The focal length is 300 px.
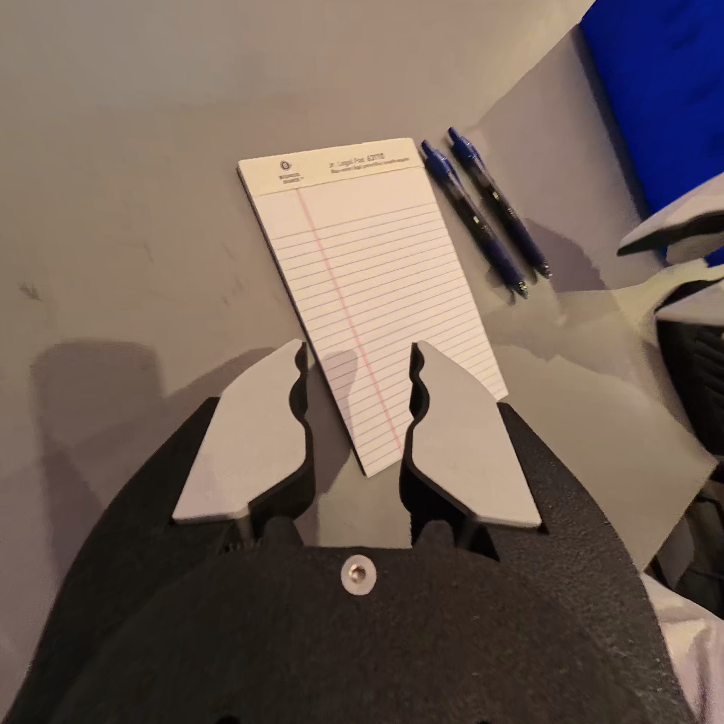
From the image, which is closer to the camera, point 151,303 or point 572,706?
point 572,706

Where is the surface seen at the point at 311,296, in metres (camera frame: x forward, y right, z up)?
(0.188, -0.031, 0.041)

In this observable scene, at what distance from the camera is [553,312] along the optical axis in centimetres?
26.5

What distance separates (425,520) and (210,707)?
0.165 feet

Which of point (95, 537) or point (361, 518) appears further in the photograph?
point (361, 518)

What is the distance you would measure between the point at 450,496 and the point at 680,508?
0.402m

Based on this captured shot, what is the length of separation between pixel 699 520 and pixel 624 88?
80.71 inches

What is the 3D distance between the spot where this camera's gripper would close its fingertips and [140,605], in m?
0.112

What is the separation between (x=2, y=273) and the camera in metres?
0.139

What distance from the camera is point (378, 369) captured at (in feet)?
0.656

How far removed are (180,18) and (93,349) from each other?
0.195 metres

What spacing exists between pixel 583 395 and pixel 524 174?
0.661 feet

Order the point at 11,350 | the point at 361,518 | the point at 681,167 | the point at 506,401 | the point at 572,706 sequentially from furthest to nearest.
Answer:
the point at 681,167, the point at 506,401, the point at 361,518, the point at 11,350, the point at 572,706

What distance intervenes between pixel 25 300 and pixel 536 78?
419 mm

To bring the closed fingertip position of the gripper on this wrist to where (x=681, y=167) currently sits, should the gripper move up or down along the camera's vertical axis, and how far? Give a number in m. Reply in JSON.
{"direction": "up", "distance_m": 0.180}

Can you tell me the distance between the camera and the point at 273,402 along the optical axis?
0.091 meters

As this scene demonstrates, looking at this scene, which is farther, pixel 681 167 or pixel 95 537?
pixel 681 167

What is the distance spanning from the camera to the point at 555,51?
11.61 inches

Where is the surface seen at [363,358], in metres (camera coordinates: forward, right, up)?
(0.197, 0.001, 0.003)

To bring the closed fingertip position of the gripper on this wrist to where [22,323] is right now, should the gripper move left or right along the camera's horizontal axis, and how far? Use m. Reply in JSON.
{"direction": "left", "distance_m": 0.156}

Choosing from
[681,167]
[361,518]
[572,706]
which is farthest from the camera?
[681,167]

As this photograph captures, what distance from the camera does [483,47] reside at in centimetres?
26.0

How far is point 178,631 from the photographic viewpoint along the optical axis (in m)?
0.043

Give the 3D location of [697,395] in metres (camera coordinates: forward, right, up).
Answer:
(0.308, 0.340, -0.034)

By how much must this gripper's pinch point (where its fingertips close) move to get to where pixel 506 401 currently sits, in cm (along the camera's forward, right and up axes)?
(9.3, 11.4, -3.9)

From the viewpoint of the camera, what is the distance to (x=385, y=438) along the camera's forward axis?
19.8 cm

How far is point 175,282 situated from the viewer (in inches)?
6.42
